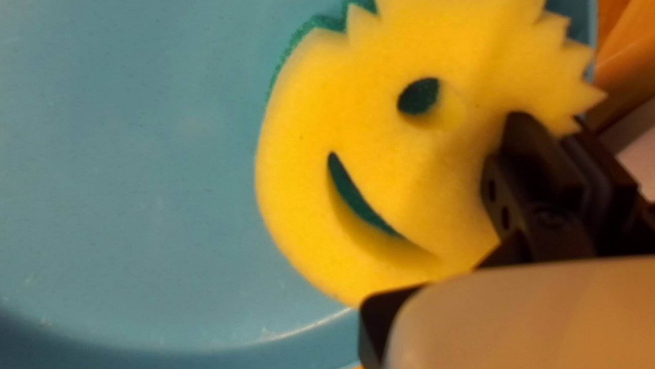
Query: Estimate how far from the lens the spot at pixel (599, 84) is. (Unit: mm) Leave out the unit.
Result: 198
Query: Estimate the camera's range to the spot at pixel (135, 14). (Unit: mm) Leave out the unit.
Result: 153
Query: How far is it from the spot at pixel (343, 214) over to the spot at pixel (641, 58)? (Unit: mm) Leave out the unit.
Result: 129
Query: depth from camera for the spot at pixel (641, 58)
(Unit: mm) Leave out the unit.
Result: 194
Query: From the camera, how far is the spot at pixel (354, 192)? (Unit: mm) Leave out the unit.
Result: 167
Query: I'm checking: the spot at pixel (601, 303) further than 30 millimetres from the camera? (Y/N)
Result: Y
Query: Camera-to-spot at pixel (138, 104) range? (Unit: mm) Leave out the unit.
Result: 170
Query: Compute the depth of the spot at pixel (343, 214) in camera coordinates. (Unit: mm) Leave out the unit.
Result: 160
